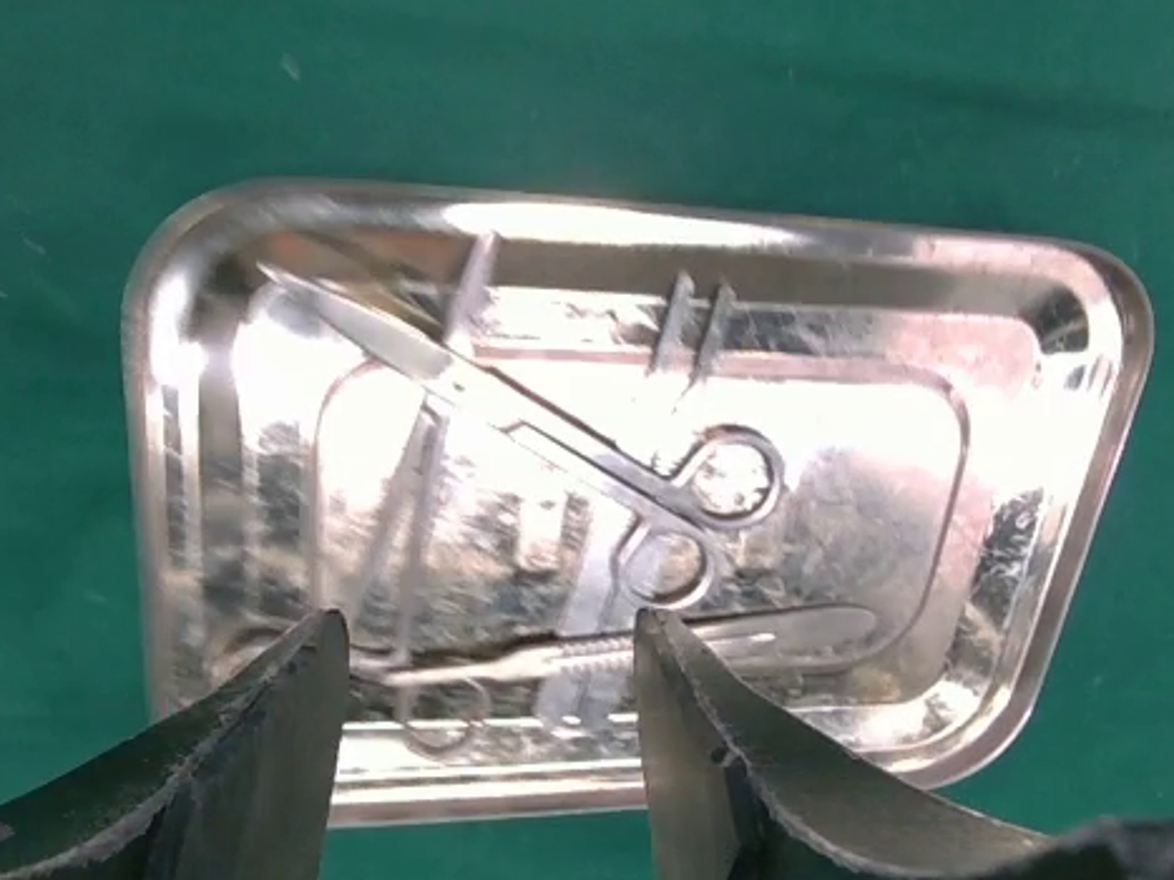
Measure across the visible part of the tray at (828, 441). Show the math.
True span ≈ 25.5 cm
Edges: (138, 487), (1085, 557)
Span in pixels = √((1085 − 138)² + (557 − 487)²) = 950 px
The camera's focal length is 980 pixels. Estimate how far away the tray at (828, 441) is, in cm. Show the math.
Distance from the camera = focal length × true span / span in pixels = 980 × 25.5 / 950 = 26.3 cm
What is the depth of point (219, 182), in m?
0.20
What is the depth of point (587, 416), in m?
0.24
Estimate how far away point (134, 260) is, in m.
0.20
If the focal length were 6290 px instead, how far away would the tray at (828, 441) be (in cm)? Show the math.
Distance from the camera = focal length × true span / span in pixels = 6290 × 25.5 / 950 = 168.8 cm
